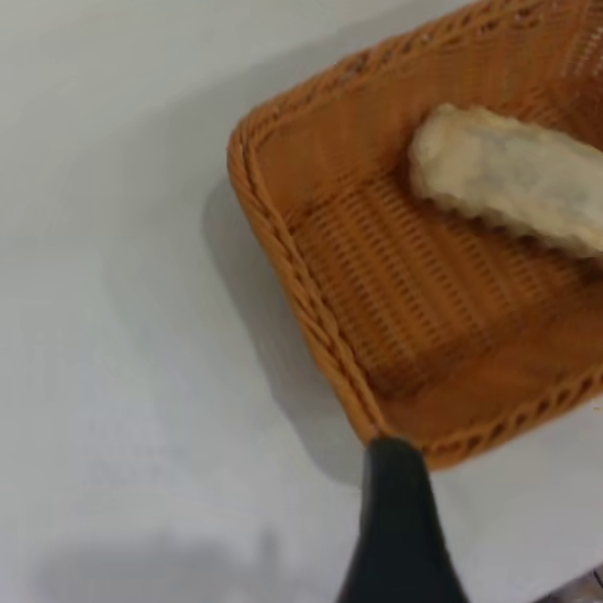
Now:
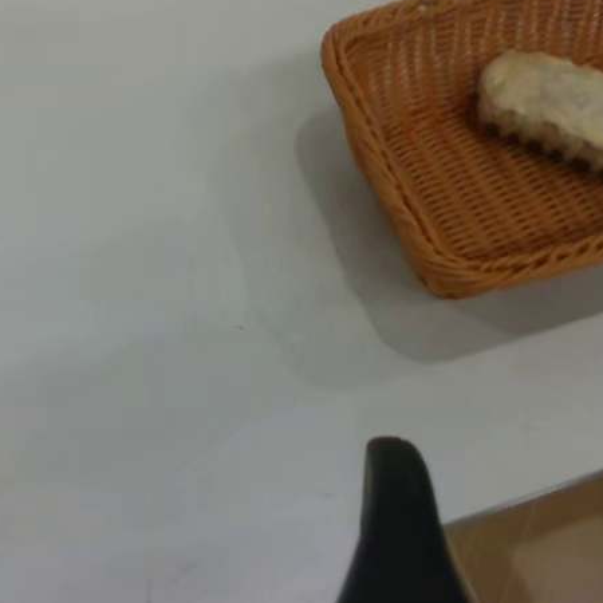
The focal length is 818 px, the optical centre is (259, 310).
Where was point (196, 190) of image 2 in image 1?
[90, 294]
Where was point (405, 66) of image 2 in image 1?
[326, 139]
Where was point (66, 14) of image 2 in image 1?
out of view
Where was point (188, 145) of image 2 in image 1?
[75, 232]
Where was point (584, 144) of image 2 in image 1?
[531, 230]
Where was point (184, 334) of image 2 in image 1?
[93, 487]
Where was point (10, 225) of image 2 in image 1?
out of view
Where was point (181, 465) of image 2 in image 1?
out of view
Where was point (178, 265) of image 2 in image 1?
[79, 398]
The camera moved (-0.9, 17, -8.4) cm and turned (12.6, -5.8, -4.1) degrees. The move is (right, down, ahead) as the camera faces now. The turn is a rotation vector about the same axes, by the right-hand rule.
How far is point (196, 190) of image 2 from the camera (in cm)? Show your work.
In image 1: (90, 294)
Lens distortion: small
Corrected for the turn = (90, 294) rotated by (-12.6, 5.8, 4.1) degrees = (168, 466)
Shift in y = 466 - 190 = 276 px
Pixels from centre = 466 - 310 = 156 px
Depth = (focal length · move down - pixels from centre · move ahead) / shift = (818 · 17 - 156 · (-8.4)) / 276 = (13906 - (-1310.4)) / 276 = 15216.4 / 276 = 55.1 cm
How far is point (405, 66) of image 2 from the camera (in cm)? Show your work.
In image 1: (326, 139)
Lens distortion: small
Corrected for the turn = (326, 139) rotated by (-12.6, 5.8, 4.1) degrees = (414, 328)
Shift in y = 328 - 66 = 262 px
Pixels from centre = 328 - 310 = 18 px
Depth = (focal length · move down - pixels from centre · move ahead) / shift = (818 · 17 - 18 · (-8.4)) / 262 = (13906 - (-151.2)) / 262 = 14057.2 / 262 = 53.7 cm
